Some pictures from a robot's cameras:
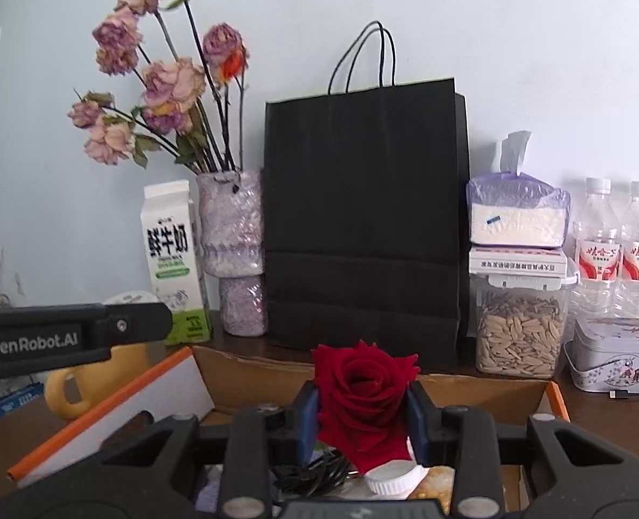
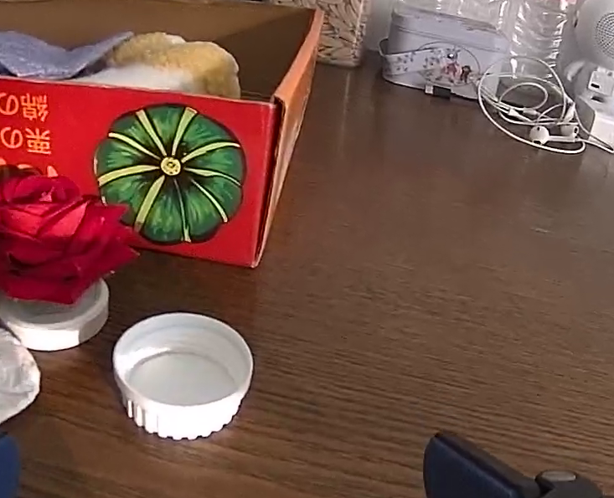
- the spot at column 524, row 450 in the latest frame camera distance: 7 inches
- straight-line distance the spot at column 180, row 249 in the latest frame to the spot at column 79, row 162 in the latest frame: 2 inches
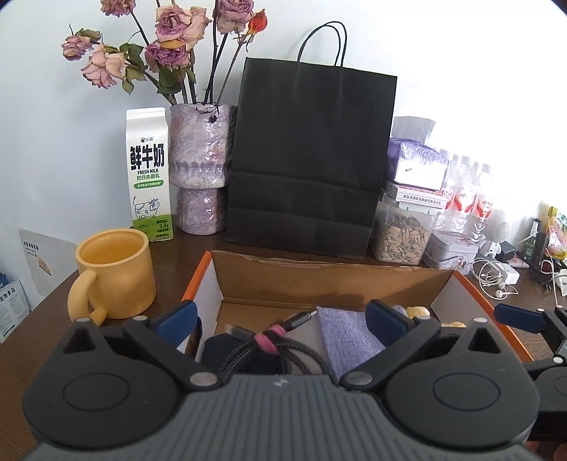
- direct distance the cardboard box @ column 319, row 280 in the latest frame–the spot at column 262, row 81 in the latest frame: 13 inches
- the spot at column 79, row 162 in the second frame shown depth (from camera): 9 inches
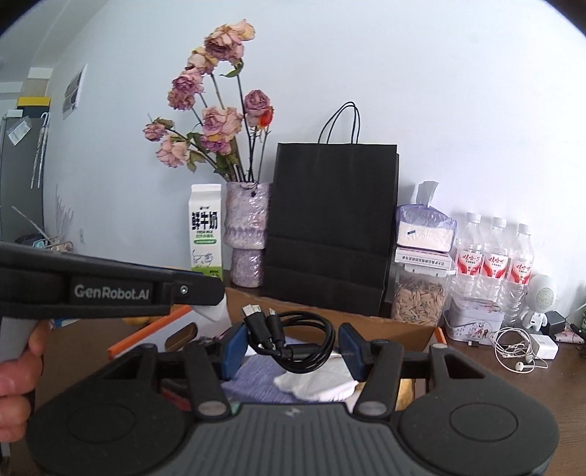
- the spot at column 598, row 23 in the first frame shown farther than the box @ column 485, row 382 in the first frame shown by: 3 inches
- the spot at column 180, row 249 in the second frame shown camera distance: 10 inches
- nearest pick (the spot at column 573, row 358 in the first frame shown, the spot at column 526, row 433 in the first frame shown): The spot at column 526, row 433 in the first frame shown
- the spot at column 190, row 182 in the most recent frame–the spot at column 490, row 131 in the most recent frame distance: 33 inches
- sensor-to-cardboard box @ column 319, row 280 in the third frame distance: 12 inches
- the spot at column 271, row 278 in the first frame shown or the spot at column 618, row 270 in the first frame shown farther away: The spot at column 271, row 278 in the first frame shown
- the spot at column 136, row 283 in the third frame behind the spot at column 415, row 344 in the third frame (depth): 7 inches
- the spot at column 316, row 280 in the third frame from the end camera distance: 10 inches
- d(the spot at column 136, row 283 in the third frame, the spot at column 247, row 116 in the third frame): 12 inches
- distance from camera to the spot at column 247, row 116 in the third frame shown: 16 inches
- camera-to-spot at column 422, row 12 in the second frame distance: 21 inches
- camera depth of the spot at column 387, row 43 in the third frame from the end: 21 inches
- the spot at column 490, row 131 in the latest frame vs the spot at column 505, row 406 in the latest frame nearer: The spot at column 505, row 406 in the latest frame
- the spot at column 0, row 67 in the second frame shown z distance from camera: 10 inches
